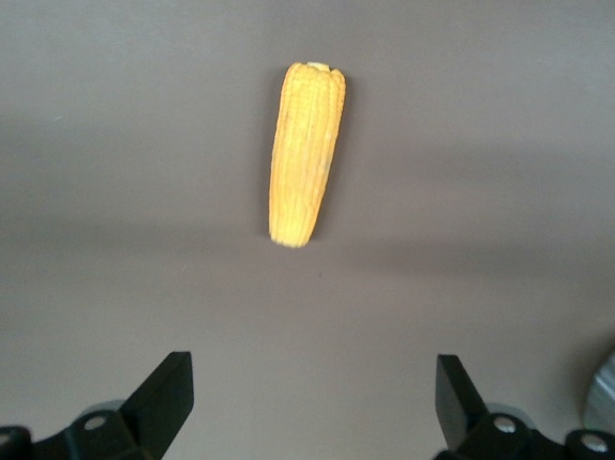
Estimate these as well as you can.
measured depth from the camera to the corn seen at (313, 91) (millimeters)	315
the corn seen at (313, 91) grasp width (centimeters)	4.8
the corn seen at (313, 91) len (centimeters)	15.3
